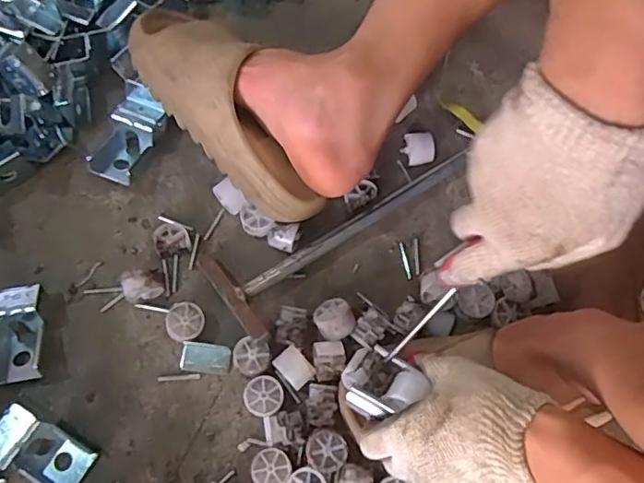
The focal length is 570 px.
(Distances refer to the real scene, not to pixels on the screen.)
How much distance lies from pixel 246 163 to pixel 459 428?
29.0 centimetres

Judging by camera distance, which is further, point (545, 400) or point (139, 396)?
point (139, 396)

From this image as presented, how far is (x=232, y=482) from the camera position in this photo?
1.619 ft

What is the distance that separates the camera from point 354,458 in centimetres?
49.3

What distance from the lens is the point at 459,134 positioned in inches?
24.20

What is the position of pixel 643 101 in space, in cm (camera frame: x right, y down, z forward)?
(15.0, -6.5, 26.6)

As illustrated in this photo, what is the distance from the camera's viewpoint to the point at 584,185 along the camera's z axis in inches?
11.22

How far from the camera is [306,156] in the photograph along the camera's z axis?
0.491 m

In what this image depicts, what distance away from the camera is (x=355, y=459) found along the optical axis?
19.41 inches

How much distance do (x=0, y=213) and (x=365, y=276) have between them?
1.207 ft

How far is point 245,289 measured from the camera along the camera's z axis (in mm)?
524

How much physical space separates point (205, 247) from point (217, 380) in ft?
0.429

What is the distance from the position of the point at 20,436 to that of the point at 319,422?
0.249 meters

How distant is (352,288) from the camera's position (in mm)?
561

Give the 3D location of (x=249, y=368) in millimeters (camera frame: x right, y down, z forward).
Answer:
(-65, 114, 511)

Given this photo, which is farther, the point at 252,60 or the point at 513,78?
the point at 513,78

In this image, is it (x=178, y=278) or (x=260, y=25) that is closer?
(x=178, y=278)

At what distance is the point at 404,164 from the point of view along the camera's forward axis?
60.3 centimetres

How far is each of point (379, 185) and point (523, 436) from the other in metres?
0.300

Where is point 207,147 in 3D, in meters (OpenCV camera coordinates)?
(-0.109, -0.089, 0.538)

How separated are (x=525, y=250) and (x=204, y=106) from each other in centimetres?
32.5

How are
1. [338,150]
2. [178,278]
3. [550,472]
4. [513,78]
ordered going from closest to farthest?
[550,472]
[338,150]
[178,278]
[513,78]

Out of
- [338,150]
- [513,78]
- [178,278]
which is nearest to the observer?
[338,150]
